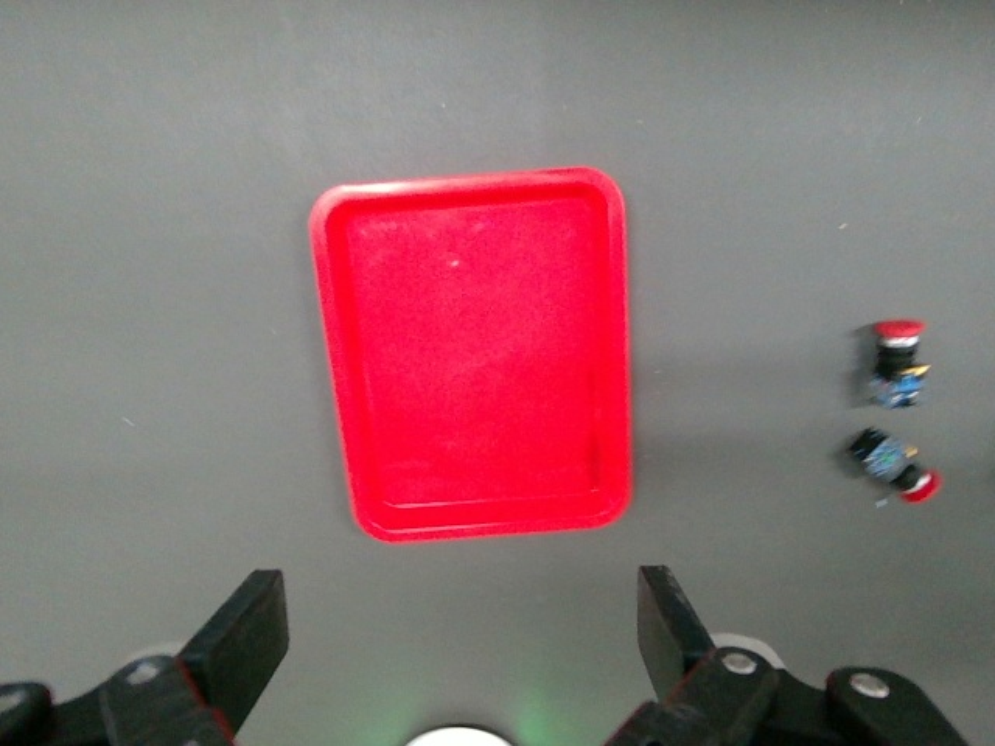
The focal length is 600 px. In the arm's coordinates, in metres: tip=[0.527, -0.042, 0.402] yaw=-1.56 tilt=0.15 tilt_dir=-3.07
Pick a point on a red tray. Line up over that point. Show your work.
Red tray: pixel (465, 356)
Spot straight below the gripper: (486, 342)
Offset right in the image ≈ -0.019 m
Offset up in the image ≈ -0.013 m
Image right, in the arm's axes = (cos(yaw), sin(yaw)) = (cos(-1.56), sin(-1.56)) = (0.011, -1.000)
Image up, in the arm's axes = (-sin(yaw), cos(yaw)) = (1.000, 0.011)
Move = offset right × image right + offset up × image up = -0.019 × (0.011, -1.000) + (-0.013) × (1.000, 0.011) = (-0.013, 0.019) m
Target = tip + move = (0.527, -0.042) + (-0.013, 0.019) = (0.514, -0.023) m
Distance to move = √((-0.013)² + 0.019²) = 0.023 m
Lined up to begin with (within 0.02 m)? 0.023 ≥ 0.02, so no
